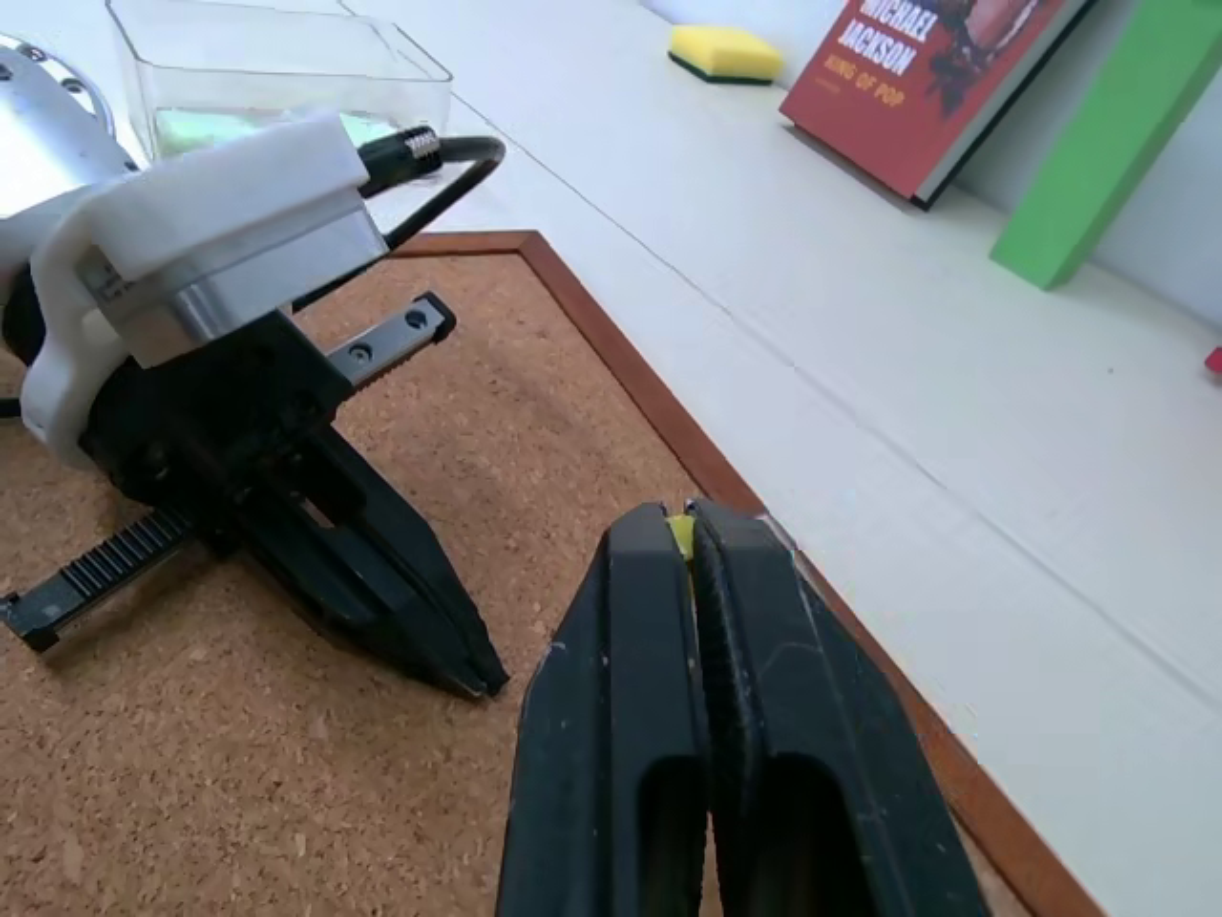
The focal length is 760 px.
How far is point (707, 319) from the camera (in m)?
0.37
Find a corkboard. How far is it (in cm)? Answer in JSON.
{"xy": [205, 759], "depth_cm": 16.0}
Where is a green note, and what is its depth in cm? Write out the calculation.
Position in the image: (1165, 62)
Endpoints: (1078, 112), (1155, 159)
Size in the image = √((1155 - 1078)² + (159 - 112)²) = 90 px
True size ≈ 5.6 cm
Depth = focal length × true size / size in the image = 760 × 5.6 / 90 = 47.3 cm
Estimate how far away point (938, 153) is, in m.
0.56
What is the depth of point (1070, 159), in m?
0.48
